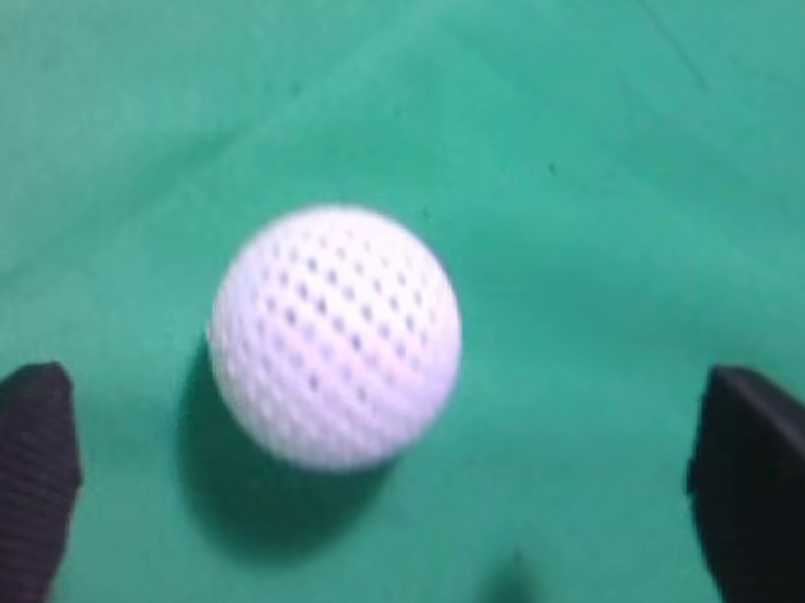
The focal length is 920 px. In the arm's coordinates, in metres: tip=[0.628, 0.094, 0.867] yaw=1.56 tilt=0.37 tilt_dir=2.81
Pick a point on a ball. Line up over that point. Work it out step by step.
Ball: at (335, 337)
Going straight down, the gripper lands at: (382, 411)
Gap right in the image ≈ -0.006 m
Gap up in the image ≈ 0.011 m
Image right, in the arm's axes = (cos(yaw), sin(yaw)) = (cos(1.56), sin(1.56)) = (0.011, 1.000)
Image up, in the arm's axes = (-sin(yaw), cos(yaw)) = (-1.000, 0.011)
Move = gap right · image right + gap up · image up = -0.006 · (0.011, 1.000) + 0.011 · (-1.000, 0.011) = (-0.011, -0.006) m
New position = tip + move = (0.628, 0.094) + (-0.011, -0.006) = (0.617, 0.088) m
Distance to move = √((-0.011)² + (-0.006)²) = 0.013 m
Lined up before the move (within 0.02 m)? 0.013 < 0.02, so yes
